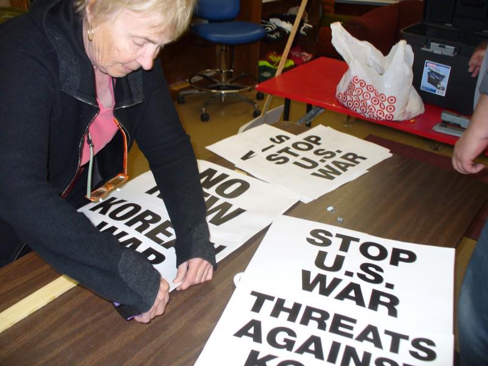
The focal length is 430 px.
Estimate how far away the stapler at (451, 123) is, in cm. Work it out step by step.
Opposite edges: (440, 118), (467, 126)
Real span ≈ 10.1 cm
Apparent span = sqrt((467 - 440)^2 + (126 - 118)^2) = 28 px
Depth = focal length * real span / apparent span = 430 * 10.1 / 28 = 155.1 cm
